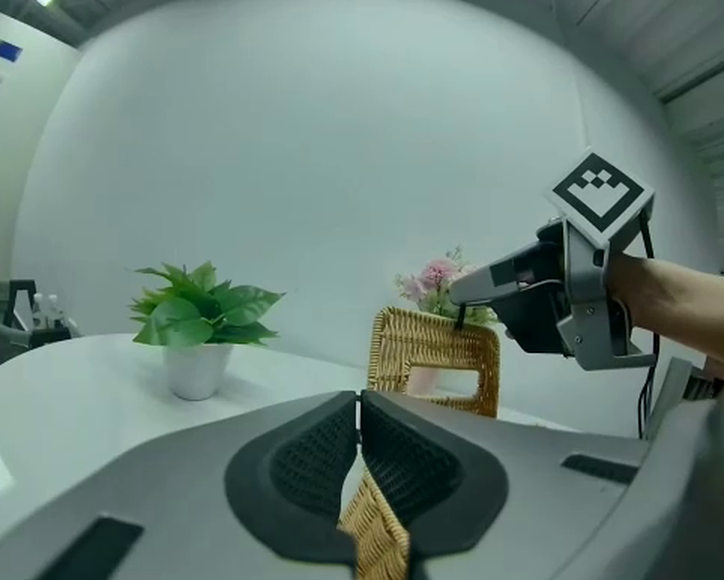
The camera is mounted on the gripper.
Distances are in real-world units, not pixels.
| straight-line distance the point at column 511, row 125 to the point at column 481, row 203 | 31 cm |
| the point at column 511, row 125 camera distance | 53 cm |
| the point at column 541, row 304 distance from the point at column 304, row 220 | 51 cm |
| depth diff the point at column 481, row 203 - the point at column 263, row 445 | 48 cm |
| d(the point at column 238, row 99, the point at column 263, row 445) | 85 cm |
| the point at column 174, row 295 compared to the point at column 304, row 220, nearer | the point at column 174, row 295 |
